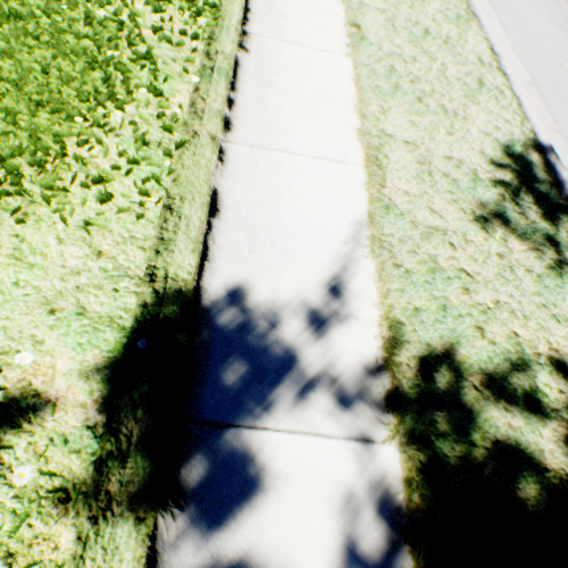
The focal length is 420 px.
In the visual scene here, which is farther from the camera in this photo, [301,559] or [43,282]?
[43,282]

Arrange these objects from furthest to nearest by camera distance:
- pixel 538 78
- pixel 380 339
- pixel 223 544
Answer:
pixel 538 78 > pixel 380 339 > pixel 223 544

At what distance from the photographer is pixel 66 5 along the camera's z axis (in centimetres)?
409

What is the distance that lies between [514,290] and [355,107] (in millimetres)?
2193

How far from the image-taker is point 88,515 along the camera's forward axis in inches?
72.0

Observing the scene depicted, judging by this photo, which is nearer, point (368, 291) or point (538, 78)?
point (368, 291)

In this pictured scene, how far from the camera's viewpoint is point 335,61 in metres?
4.49

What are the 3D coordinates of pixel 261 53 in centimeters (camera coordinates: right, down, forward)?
(-23, -227, 426)

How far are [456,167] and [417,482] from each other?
2785 millimetres

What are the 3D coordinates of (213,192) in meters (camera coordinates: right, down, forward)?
(-0.50, -0.65, 3.03)

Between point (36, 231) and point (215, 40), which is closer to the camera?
point (36, 231)

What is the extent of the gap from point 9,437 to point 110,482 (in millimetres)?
544

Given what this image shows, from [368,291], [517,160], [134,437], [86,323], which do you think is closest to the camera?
[134,437]

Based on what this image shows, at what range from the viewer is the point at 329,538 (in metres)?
1.92

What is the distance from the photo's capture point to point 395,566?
192 centimetres

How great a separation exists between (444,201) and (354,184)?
2.52ft

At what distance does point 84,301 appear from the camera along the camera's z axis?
2.44 metres

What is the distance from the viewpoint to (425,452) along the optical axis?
2.25 meters

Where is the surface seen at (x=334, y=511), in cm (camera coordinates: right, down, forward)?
(24, 109, 199)

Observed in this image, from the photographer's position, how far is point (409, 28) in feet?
17.5

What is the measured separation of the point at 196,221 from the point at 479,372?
2.04 m

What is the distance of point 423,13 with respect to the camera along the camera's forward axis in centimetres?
569

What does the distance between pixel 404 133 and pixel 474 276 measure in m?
1.62
